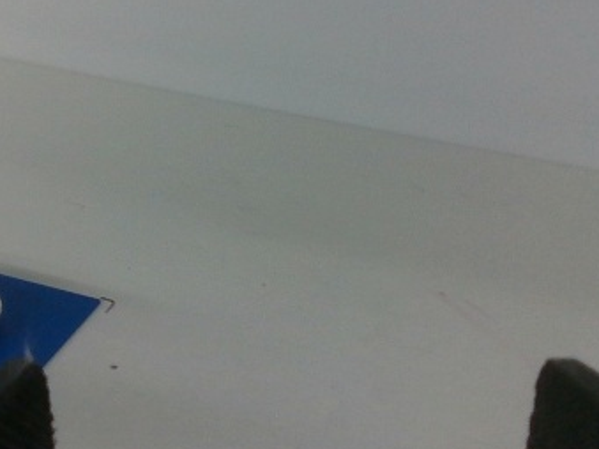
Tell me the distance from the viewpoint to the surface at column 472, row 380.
39.4 cm
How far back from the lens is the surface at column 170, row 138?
59.0 cm
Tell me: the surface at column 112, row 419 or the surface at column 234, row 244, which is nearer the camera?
the surface at column 112, row 419
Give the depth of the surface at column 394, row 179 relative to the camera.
58.1 cm
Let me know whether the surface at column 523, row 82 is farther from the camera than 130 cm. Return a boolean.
false
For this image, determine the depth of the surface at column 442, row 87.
63.1 cm
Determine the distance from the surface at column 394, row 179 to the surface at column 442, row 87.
9.9 cm
